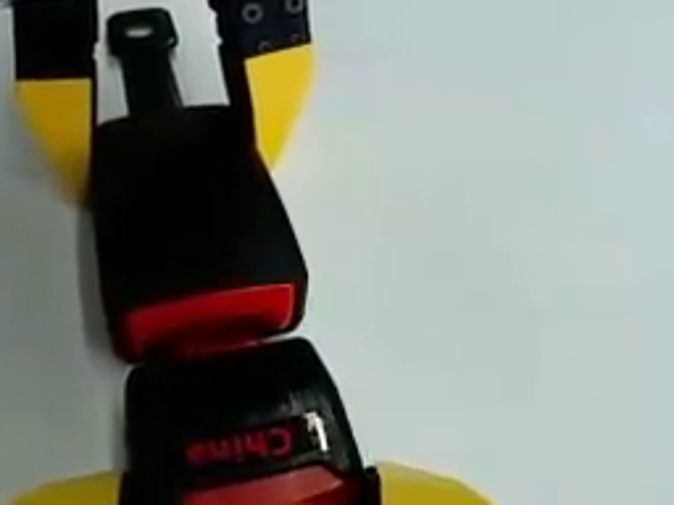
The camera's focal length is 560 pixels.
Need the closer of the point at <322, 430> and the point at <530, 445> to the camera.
The point at <322, 430>.
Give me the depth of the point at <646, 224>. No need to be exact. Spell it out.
Twenty-three centimetres.
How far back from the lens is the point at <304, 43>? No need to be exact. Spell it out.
Sixteen centimetres.
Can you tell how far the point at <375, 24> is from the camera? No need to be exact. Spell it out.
Twenty-five centimetres.
